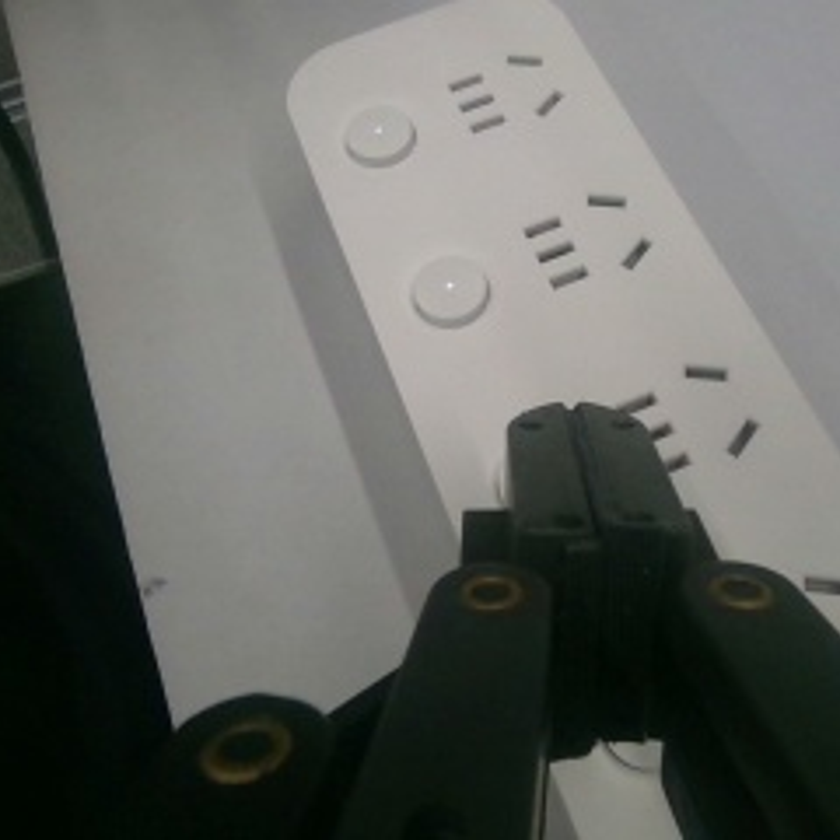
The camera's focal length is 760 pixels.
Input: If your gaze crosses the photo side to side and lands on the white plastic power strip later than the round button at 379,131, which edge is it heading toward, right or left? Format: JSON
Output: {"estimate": "right"}
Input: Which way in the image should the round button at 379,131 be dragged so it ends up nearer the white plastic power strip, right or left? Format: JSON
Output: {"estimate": "right"}
